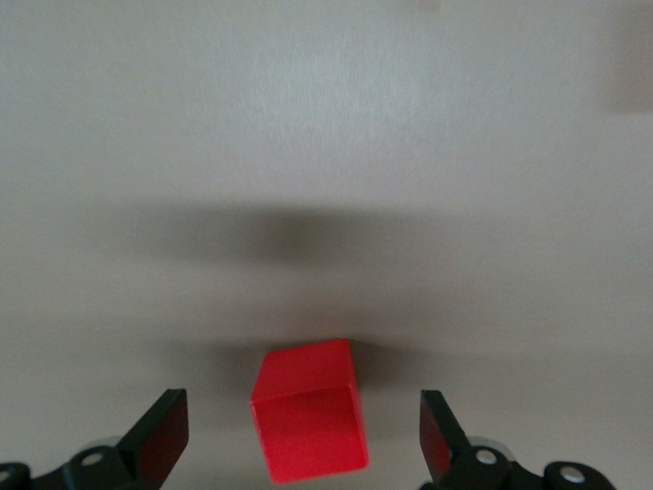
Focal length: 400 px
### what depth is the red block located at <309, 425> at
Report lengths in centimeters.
about 18 cm

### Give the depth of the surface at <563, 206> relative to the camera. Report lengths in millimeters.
about 210 mm

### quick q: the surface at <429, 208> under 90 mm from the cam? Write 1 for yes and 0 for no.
0

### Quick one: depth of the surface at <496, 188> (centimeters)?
about 21 cm

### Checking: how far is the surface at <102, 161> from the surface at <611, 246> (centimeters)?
about 28 cm

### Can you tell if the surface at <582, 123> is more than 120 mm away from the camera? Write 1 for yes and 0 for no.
1

